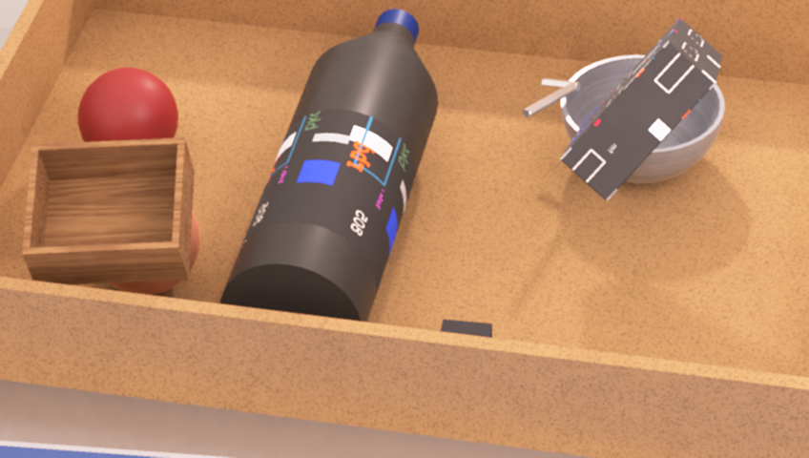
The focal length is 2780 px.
1. Distance of the box at (643,109) from the lens? No need to be exact.
about 5 ft
2. What's the camera's distance to the tray at (109,212)? No need to be exact.
about 6 ft
3. Does the surface at (148,27) or the surface at (667,107) sit farther from the camera?
the surface at (148,27)
4. How far back from the lens is the hex key at (562,93)? No need to be exact.
about 6 ft
5. How far does the camera sit from the surface at (498,47)? No need to be exact.
about 6 ft
